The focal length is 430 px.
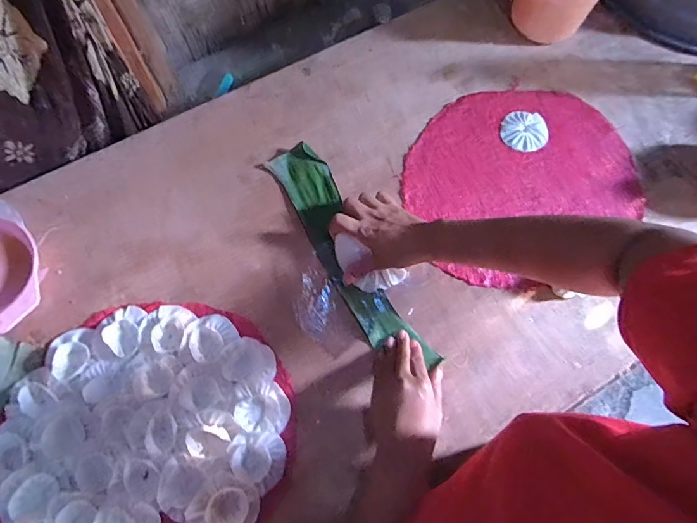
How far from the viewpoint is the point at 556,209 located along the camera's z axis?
2.054 ft

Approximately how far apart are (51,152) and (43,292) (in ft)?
0.699

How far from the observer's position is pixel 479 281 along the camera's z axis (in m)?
0.587

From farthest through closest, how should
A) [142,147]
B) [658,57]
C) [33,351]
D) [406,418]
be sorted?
[658,57] > [142,147] > [33,351] > [406,418]

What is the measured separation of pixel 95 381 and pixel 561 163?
0.707 metres

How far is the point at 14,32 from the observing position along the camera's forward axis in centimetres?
47.6

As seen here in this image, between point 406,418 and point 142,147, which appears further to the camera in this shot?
point 142,147

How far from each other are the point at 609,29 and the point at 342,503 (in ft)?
2.869

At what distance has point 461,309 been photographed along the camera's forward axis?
572 mm

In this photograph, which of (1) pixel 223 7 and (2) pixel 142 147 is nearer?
(2) pixel 142 147

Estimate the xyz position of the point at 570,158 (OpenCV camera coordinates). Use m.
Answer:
(0.341, -0.158, 0.662)

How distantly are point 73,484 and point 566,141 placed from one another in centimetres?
79.6

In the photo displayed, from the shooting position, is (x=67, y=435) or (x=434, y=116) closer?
(x=67, y=435)

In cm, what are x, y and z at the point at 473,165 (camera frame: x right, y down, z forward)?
(18.7, -14.4, 64.6)

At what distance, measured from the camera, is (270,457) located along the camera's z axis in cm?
49.8

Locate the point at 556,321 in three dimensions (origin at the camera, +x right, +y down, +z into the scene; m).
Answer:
(0.276, 0.080, 0.572)

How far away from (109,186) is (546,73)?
0.702 metres

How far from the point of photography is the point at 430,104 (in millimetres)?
685

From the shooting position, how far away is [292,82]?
68.6cm

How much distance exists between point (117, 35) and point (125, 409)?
1.583 ft

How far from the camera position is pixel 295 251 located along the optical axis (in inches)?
23.39

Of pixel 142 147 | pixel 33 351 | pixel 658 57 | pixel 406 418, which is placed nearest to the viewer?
pixel 406 418

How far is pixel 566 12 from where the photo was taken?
26.28 inches
